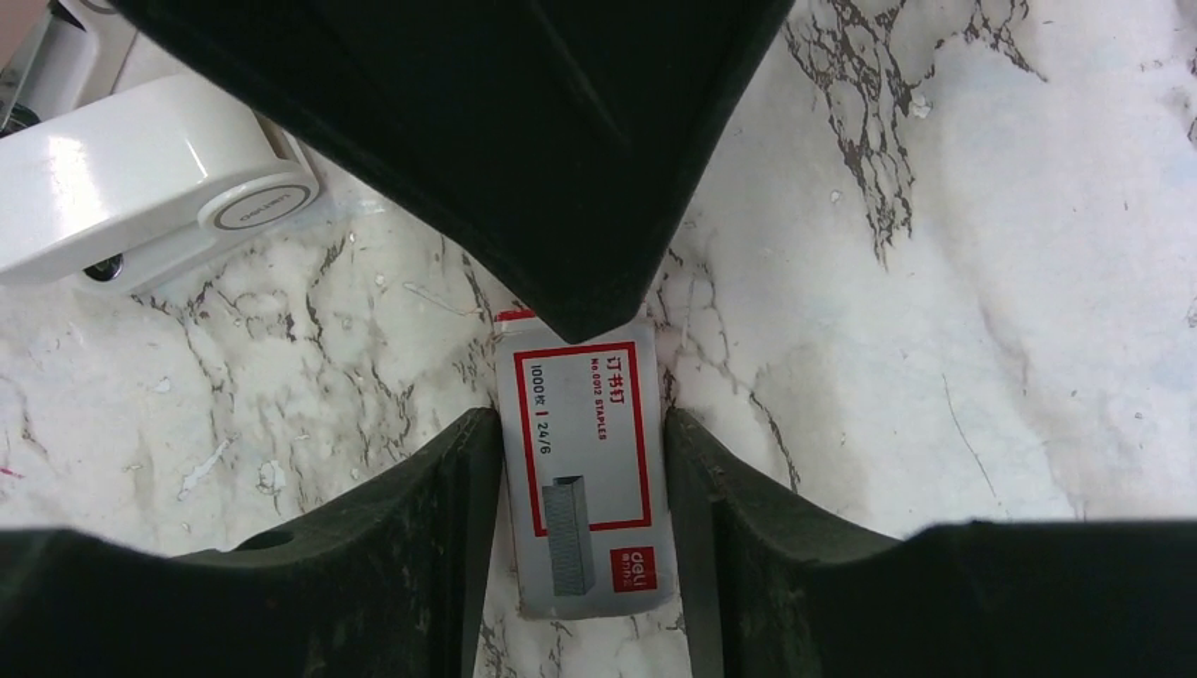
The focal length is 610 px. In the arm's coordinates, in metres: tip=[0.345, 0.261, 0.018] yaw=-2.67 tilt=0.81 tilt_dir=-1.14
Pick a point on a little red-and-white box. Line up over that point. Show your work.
Little red-and-white box: at (585, 482)
Spot straight below the gripper: (580, 420)
Gap right in the image ≈ 0.002 m
Gap up in the image ≈ -0.012 m
Image right, in the arm's axes = (cos(yaw), sin(yaw)) = (cos(-2.67), sin(-2.67)) = (-0.891, -0.454)
Image up, in the arm's axes = (-sin(yaw), cos(yaw)) = (0.454, -0.891)
Move = gap right × image right + gap up × image up = 0.002 × (-0.891, -0.454) + (-0.012) × (0.454, -0.891) = (-0.007, 0.010) m
Goal = tip + move = (0.345, 0.261) + (-0.007, 0.010) = (0.338, 0.271) m
Distance to move = √((-0.007)² + 0.010²) = 0.012 m
Already lined up (within 0.02 m)? 0.012 < 0.02, so yes
